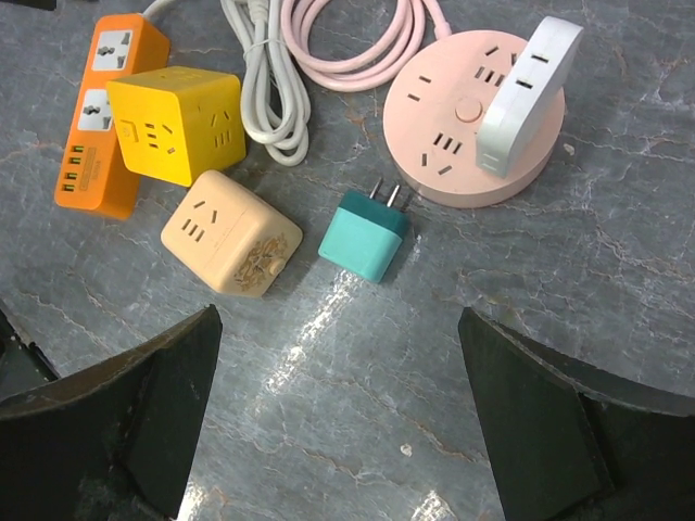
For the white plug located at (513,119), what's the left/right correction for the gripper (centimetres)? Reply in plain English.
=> The side offset from the fingertips to the white plug located at (513,119) works out to 7 centimetres right.
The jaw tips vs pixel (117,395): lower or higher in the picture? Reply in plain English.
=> The jaw tips are higher in the picture.
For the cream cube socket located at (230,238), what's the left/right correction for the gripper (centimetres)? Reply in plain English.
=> The side offset from the fingertips to the cream cube socket located at (230,238) works out to 6 centimetres left.
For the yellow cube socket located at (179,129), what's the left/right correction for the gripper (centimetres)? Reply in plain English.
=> The side offset from the fingertips to the yellow cube socket located at (179,129) works out to 10 centimetres left.
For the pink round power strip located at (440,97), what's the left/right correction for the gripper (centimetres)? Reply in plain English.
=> The side offset from the fingertips to the pink round power strip located at (440,97) works out to 6 centimetres right.
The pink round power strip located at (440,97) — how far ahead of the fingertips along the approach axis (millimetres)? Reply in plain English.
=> Along the tool axis, the pink round power strip located at (440,97) sits beyond the tool tip by 153 millimetres.
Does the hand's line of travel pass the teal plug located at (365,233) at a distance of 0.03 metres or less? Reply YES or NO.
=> NO.
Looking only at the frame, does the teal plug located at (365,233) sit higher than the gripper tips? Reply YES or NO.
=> YES.
